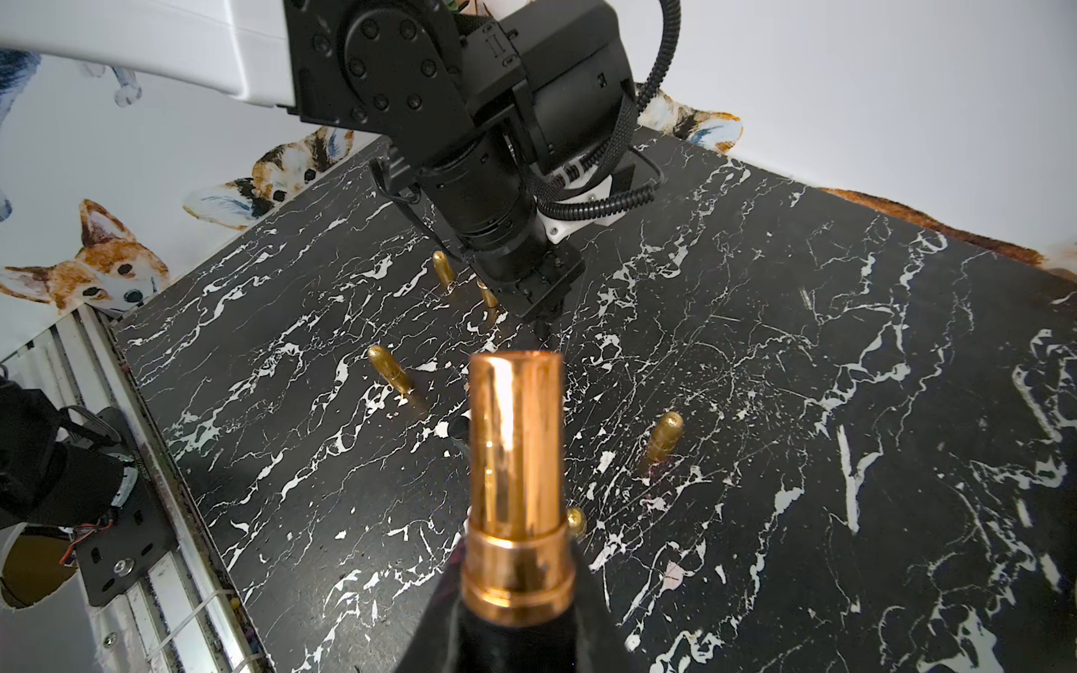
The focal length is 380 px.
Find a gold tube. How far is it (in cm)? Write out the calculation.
Pixel: (518, 578)
Edge pixels: (471, 489), (561, 489)
Size in the image = 561 - 471 = 90 px
Physical size ≈ 1.5 cm
Distance from the camera = focal length * physical size / size in the image = 380 * 1.5 / 90 = 6.3 cm
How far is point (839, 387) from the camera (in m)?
0.340
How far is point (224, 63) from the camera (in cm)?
12.4
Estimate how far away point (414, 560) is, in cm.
31.7
